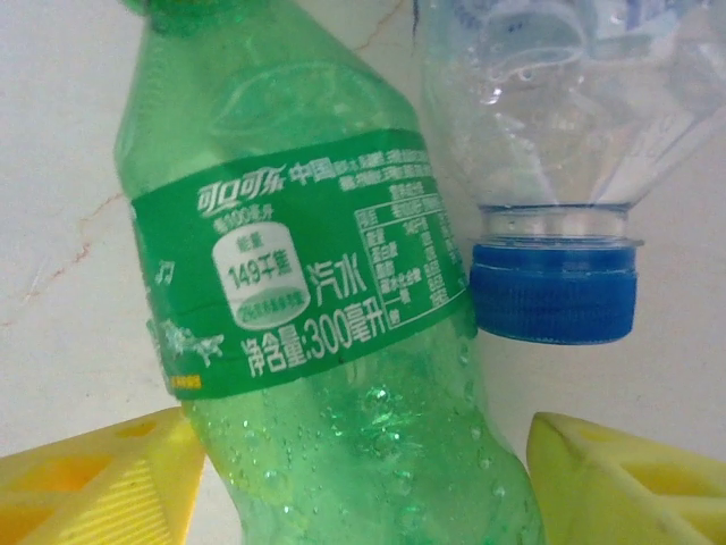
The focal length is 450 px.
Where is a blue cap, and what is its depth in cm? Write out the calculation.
Pixel: (546, 292)
Edges: (473, 292), (635, 292)
Span in pixels = 635 - 473 = 162 px
Physical span ~ 3.0 cm
Distance from the camera = focal length * physical span / span in pixels = 450 * 3.0 / 162 = 8.3 cm
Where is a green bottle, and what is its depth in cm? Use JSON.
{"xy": [313, 329], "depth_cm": 6.7}
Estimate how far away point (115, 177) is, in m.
0.121
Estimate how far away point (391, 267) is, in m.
0.071
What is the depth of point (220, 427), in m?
0.075
